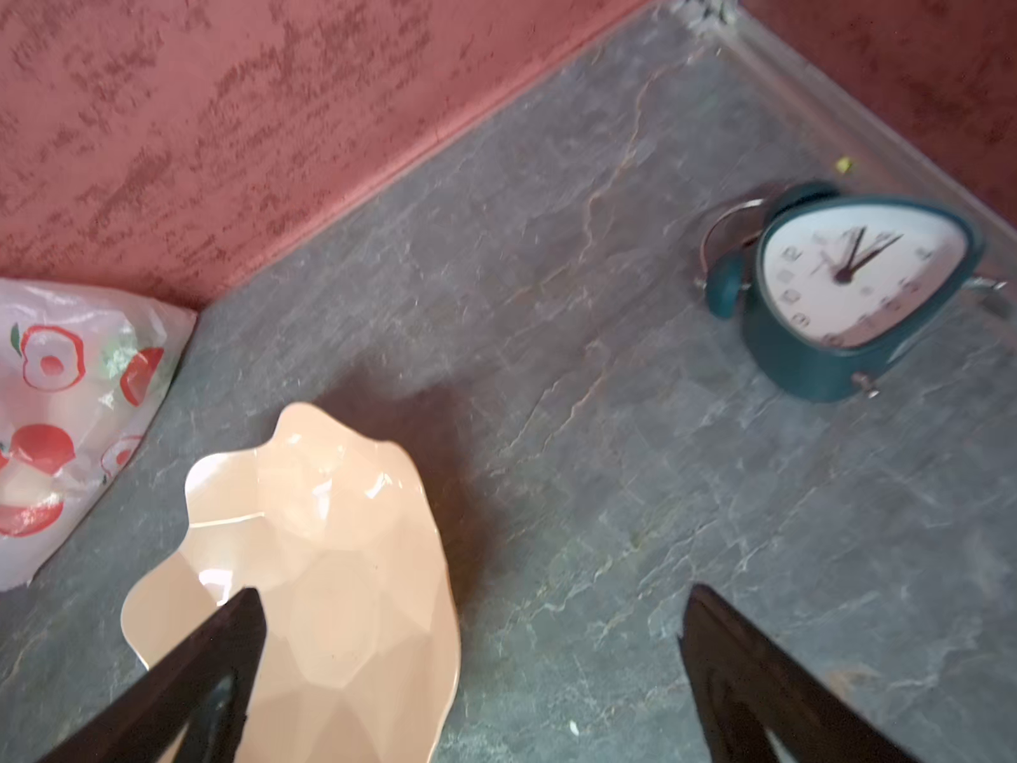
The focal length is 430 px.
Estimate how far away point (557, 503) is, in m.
0.269
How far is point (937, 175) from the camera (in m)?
0.277
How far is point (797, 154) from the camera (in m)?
0.278
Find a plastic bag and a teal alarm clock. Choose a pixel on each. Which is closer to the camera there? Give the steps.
Plastic bag: pixel (18, 377), depth ≈ 40.6 cm
Teal alarm clock: pixel (853, 268), depth ≈ 20.3 cm
Compare the depths: 20.3 < 40.6
Answer: teal alarm clock
